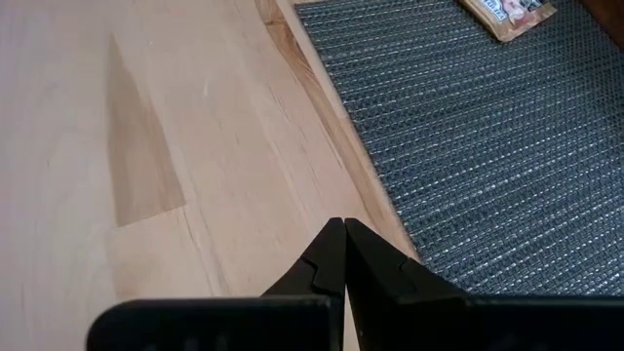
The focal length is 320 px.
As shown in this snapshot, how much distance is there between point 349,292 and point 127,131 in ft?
0.453

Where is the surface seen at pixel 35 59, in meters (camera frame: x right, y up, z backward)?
(-0.148, 0.061, -0.167)

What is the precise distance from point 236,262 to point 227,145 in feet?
0.198

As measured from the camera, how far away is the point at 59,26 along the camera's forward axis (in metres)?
0.177

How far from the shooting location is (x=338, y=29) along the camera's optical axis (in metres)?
0.214

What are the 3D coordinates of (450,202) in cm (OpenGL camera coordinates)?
(7.4, -1.5, -17.7)

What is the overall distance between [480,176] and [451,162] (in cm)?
1.9

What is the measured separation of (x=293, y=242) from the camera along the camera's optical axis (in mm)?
154

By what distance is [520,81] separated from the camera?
0.740 feet

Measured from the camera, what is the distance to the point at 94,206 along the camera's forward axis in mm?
144

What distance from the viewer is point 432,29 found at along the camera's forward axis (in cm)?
23.1

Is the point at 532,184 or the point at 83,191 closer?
the point at 83,191

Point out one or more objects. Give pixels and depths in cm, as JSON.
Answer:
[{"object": "bare worktop", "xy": [146, 146], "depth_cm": 15.9}]

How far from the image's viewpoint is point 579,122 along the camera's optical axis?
0.220 metres

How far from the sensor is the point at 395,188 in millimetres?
174

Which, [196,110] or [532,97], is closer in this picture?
[196,110]

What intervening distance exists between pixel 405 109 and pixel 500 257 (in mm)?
99

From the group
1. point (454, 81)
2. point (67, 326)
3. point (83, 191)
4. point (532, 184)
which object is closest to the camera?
point (67, 326)
